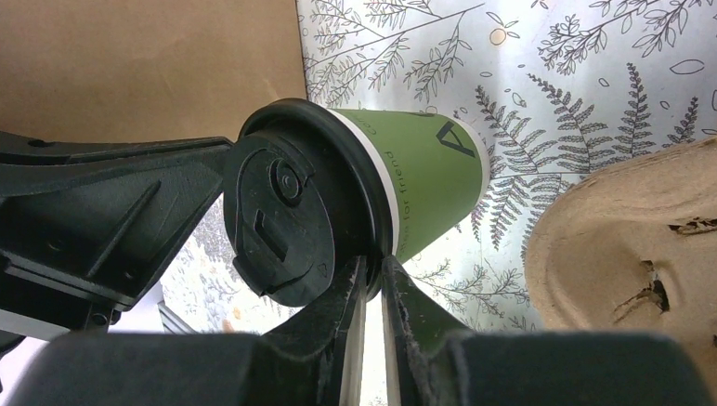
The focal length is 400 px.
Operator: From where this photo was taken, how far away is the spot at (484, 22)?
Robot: approximately 207 millimetres
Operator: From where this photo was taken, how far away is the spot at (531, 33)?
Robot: approximately 191 millimetres
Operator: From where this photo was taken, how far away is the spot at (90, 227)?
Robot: approximately 171 millimetres
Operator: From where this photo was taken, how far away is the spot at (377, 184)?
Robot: approximately 140 millimetres
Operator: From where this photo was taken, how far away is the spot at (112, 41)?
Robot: approximately 218 millimetres
